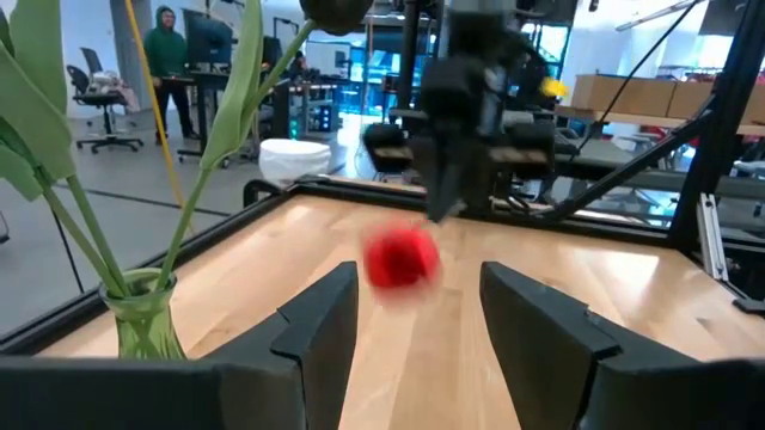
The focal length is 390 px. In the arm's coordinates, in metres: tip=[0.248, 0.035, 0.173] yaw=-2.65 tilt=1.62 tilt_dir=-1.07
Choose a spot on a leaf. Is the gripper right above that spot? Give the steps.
Leaf: pixel (30, 19)
Going straight down, the gripper lands: below the image
Gap right in the image ≈ -0.154 m
Gap up in the image ≈ 0.068 m
Image right, in the arm's axes = (cos(yaw), sin(yaw)) = (cos(-2.65), sin(-2.65)) = (-0.882, -0.472)
Image up, in the arm's axes = (-sin(yaw), cos(yaw)) = (0.472, -0.882)
Move = gap right × image right + gap up × image up = -0.154 × (-0.882, -0.472) + 0.068 × (0.472, -0.882) = (0.168, 0.013) m
Target = tip + move = (0.248, 0.035) + (0.168, 0.013) = (0.416, 0.048) m
Length of the move = √(0.168² + 0.013²) = 0.169 m
Lined up (within 0.02 m)? 0.169 ≥ 0.02, so no
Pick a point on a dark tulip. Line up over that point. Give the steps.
Dark tulip: pixel (332, 22)
Going straight down, the gripper lands: below the image
Gap right in the image ≈ -0.045 m
Gap up in the image ≈ 0.124 m
Image right, in the arm's axes = (cos(yaw), sin(yaw)) = (cos(-2.65), sin(-2.65)) = (-0.882, -0.472)
Image up, in the arm's axes = (-sin(yaw), cos(yaw)) = (0.472, -0.882)
Move = gap right × image right + gap up × image up = -0.045 × (-0.882, -0.472) + 0.124 × (0.472, -0.882) = (0.098, -0.088) m
Target = tip + move = (0.248, 0.035) + (0.098, -0.088) = (0.346, -0.053) m
Length of the move = √(0.098² + (-0.088)²) = 0.132 m
Lined up to begin with (within 0.02 m)? 0.132 ≥ 0.02, so no
